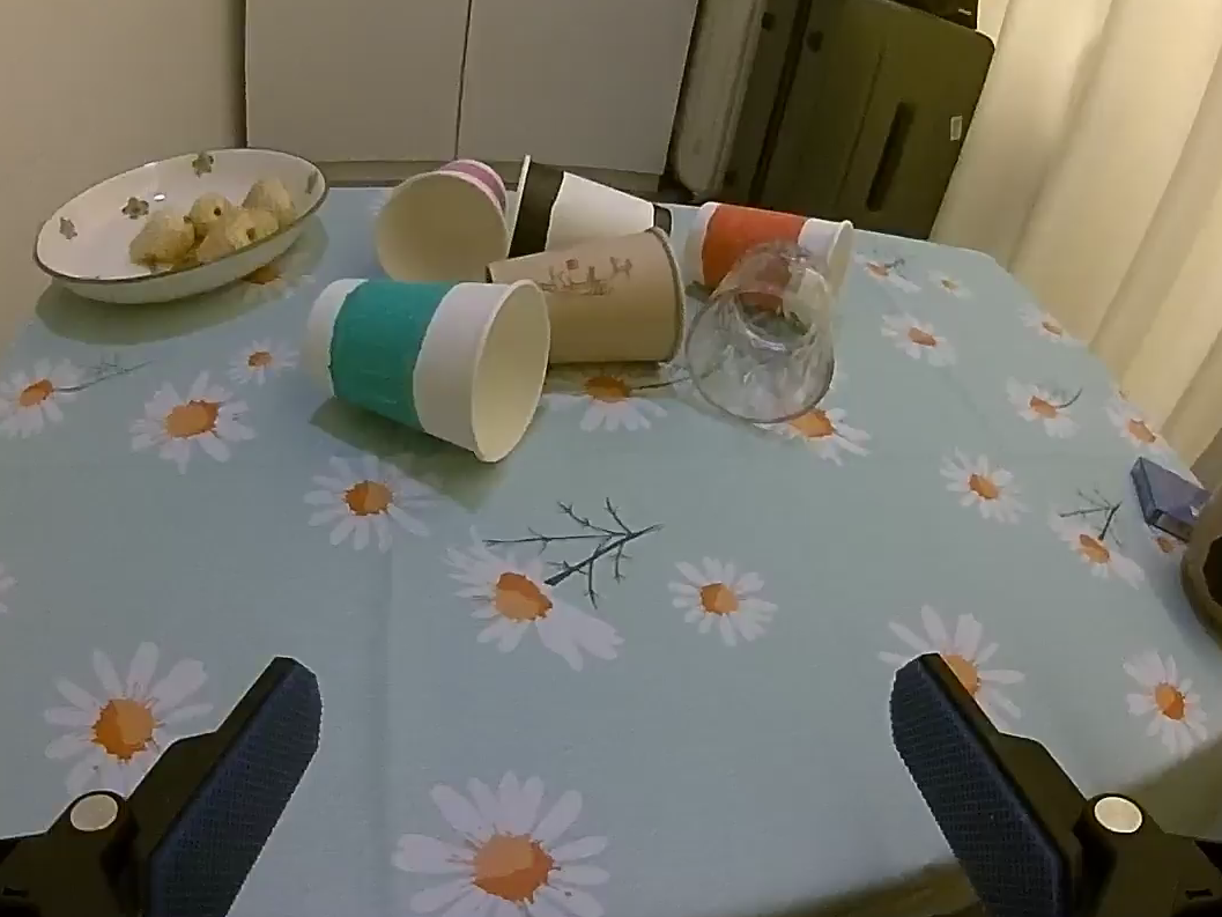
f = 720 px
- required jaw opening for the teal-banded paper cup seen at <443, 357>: 2.3 inches.
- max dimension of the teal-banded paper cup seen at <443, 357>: 4.2 inches.
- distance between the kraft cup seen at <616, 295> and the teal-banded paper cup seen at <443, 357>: 3.9 inches.
